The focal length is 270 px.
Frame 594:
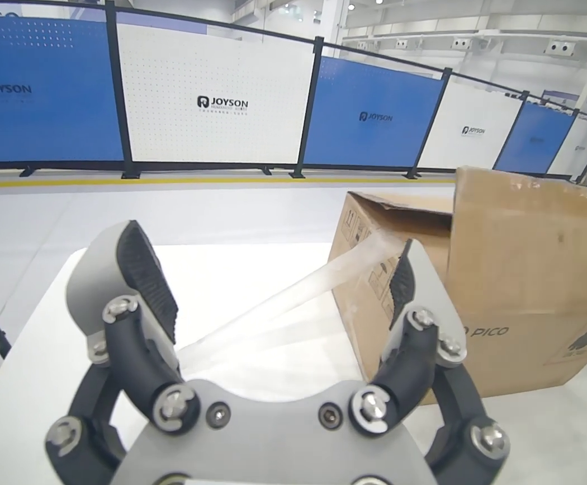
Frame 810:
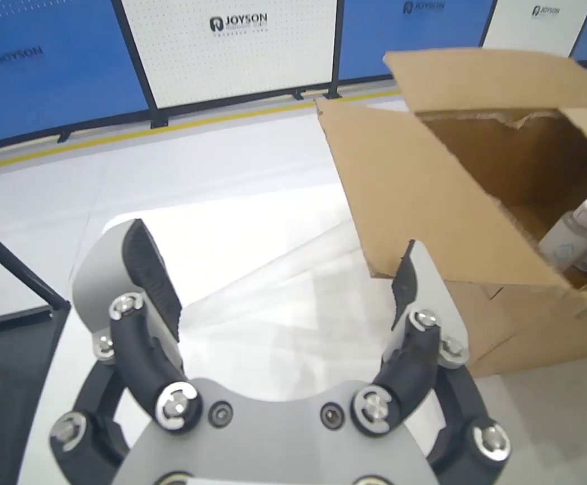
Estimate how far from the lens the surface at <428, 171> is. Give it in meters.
0.21

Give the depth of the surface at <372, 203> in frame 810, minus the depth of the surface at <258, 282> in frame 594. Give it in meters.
-0.28

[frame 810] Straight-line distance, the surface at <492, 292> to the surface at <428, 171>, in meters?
0.10

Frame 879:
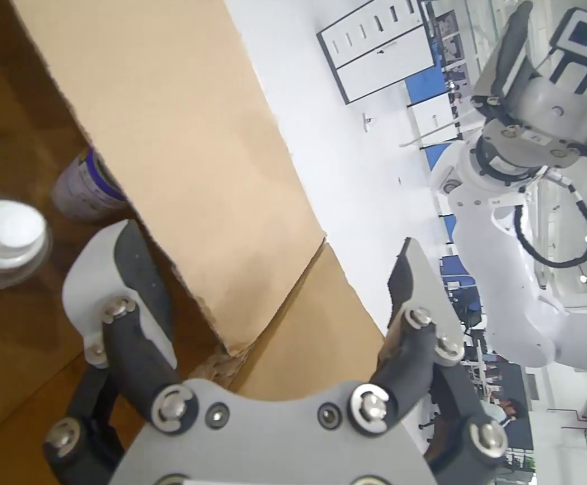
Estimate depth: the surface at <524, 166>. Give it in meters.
0.24

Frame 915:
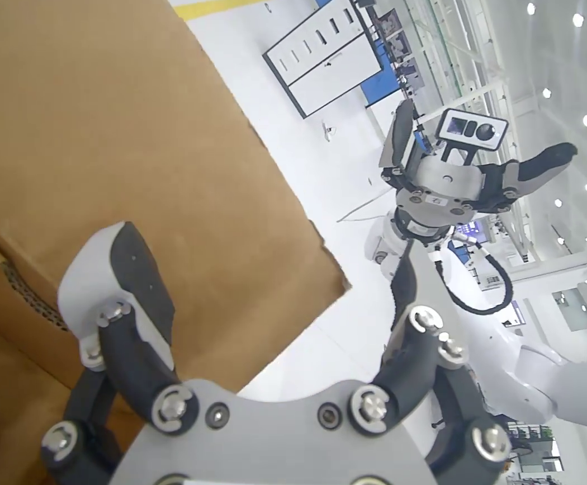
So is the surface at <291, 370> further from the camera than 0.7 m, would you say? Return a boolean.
True

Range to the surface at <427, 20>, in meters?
6.12

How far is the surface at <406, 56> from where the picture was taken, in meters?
6.68

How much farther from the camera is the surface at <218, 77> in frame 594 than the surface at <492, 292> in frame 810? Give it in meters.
1.69

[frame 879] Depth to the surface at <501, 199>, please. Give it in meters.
0.30

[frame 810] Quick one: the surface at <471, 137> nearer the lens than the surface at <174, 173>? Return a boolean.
True

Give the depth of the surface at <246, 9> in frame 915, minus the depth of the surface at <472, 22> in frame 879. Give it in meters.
-3.61

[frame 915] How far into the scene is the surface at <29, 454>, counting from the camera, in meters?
0.19

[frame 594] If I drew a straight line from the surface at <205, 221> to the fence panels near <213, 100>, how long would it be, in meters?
1.01

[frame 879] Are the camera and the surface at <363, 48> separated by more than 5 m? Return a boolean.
False

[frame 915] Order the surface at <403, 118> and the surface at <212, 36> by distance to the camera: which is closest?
surface at <403, 118>

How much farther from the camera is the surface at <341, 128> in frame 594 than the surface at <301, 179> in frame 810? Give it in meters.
0.98

